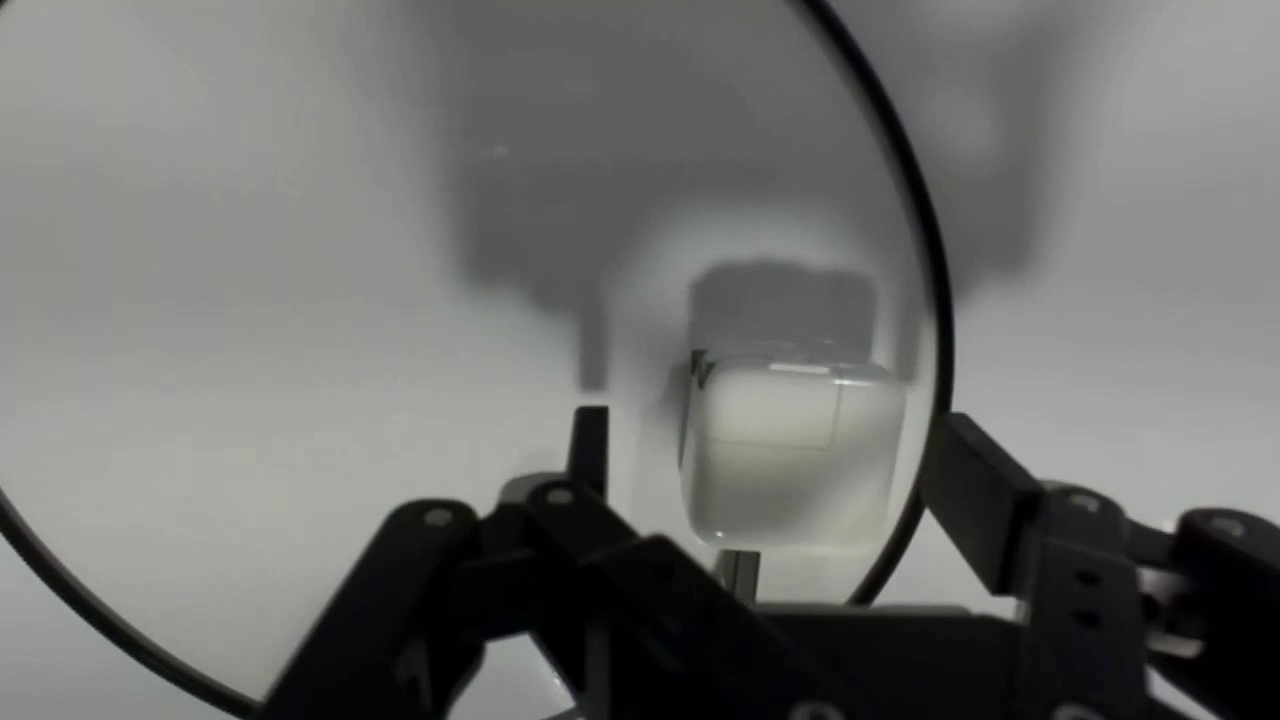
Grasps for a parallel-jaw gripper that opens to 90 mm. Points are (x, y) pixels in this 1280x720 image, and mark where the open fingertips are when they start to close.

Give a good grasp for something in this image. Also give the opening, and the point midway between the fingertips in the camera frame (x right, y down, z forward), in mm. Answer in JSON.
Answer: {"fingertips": [[642, 426], [911, 442]], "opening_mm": 70, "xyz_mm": [35, 18, 187]}

